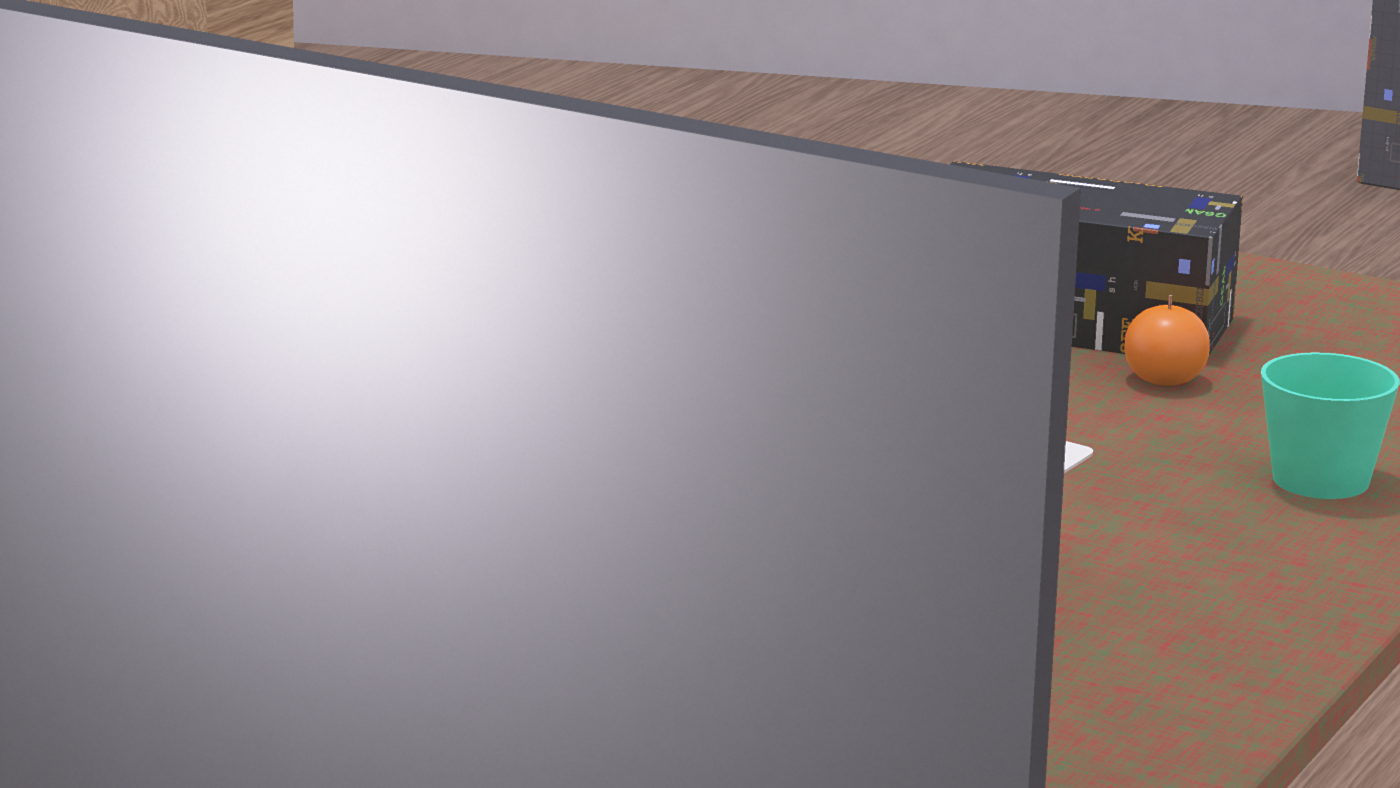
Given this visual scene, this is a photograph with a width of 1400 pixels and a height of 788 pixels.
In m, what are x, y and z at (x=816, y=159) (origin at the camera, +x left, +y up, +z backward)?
(-0.052, 0.105, -1.562)

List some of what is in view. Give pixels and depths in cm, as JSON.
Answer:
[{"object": "cup", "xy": [1326, 421], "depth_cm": 231.0}]

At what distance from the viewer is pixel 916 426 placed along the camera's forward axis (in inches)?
62.15

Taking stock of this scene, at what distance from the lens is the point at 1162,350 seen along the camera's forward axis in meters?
2.504

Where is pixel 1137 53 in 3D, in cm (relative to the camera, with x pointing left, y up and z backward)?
(-68.7, 53.5, -549.5)

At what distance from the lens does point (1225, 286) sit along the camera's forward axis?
262.1 cm

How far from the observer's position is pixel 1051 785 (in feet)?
6.376

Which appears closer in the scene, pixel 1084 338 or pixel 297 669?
pixel 297 669

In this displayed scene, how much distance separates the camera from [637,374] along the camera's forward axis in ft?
5.402

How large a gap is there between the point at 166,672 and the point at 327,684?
4.18 inches

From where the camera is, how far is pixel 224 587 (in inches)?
71.59

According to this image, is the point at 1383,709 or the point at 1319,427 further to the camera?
the point at 1383,709

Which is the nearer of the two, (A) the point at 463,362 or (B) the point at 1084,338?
(A) the point at 463,362

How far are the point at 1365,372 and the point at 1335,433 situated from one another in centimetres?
7.9

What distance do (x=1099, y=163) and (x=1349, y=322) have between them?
2.530 m

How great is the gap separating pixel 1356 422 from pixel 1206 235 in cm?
27.8

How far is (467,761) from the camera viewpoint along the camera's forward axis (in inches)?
69.76

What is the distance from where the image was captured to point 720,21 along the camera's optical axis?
18.362 ft
